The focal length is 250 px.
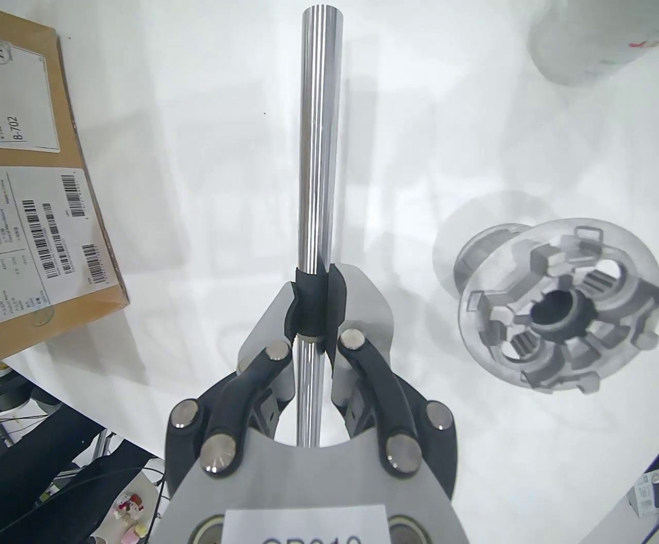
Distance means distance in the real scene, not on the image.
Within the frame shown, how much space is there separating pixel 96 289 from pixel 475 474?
317mm

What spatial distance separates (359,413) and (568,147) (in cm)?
13.7

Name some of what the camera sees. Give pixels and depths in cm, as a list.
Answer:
- grey toothed metal hub (555, 310): 7.0 cm

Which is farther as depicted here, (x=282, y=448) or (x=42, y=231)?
(x=42, y=231)

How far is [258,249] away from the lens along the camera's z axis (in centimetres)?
16.6

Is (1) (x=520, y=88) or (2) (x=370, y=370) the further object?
(1) (x=520, y=88)

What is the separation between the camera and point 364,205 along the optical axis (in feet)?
0.441

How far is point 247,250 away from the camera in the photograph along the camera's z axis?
0.555 ft

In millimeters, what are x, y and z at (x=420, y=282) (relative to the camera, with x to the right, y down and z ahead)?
(55, 8, 136)

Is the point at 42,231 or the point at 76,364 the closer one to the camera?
the point at 42,231

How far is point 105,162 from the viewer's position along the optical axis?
192 millimetres

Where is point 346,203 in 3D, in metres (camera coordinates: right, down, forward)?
(0.015, -0.035, 0.137)

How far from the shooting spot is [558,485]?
13.9 cm

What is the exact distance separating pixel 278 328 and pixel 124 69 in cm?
21.1

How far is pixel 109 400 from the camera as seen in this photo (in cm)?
30.8

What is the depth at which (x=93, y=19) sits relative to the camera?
0.158 meters

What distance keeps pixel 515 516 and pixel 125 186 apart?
374 millimetres

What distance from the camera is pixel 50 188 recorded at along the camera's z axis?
0.564 feet
